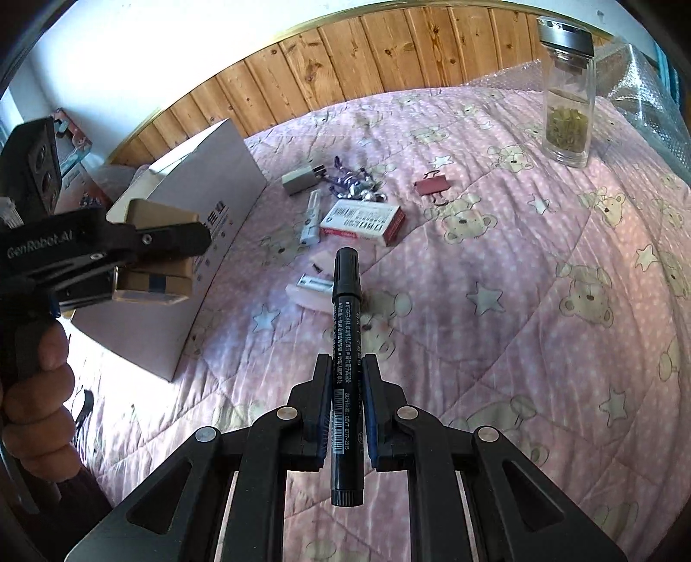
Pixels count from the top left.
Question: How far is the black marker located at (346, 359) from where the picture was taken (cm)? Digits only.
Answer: 11.4

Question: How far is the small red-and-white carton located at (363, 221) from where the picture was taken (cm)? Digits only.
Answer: 22.5

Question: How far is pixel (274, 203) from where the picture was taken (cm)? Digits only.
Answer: 32.1

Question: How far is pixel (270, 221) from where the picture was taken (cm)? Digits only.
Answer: 30.1

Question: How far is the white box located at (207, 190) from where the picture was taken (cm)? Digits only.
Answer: 25.6

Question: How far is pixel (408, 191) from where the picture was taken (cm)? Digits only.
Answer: 25.3

